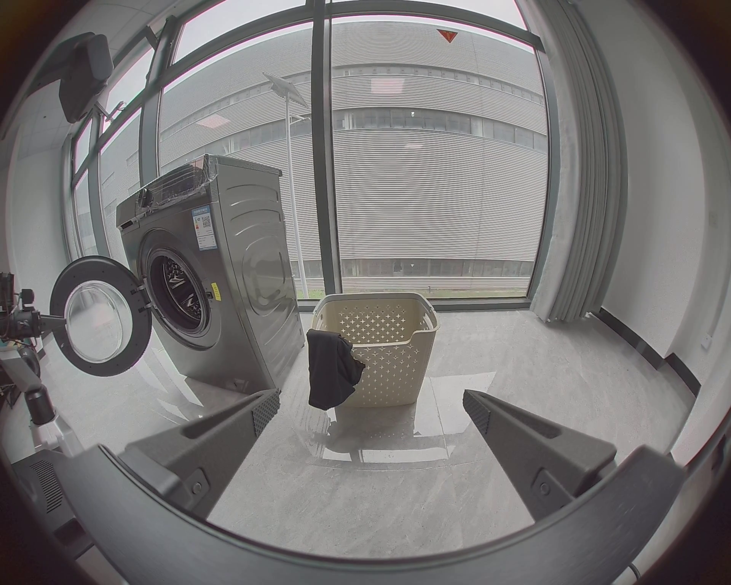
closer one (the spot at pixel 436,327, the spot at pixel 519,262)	the spot at pixel 436,327
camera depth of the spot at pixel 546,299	39.2 inches
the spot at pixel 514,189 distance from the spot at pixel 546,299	28.6 inches
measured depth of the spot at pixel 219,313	19.9 inches
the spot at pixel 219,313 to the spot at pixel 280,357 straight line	12.2 inches
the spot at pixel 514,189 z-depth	38.7 inches
